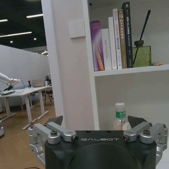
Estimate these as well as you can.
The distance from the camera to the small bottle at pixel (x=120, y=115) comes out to 0.56 meters.
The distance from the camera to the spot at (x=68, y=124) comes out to 0.84 meters.
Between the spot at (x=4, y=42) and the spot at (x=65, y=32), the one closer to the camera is the spot at (x=65, y=32).
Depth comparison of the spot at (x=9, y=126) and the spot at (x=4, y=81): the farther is the spot at (x=9, y=126).
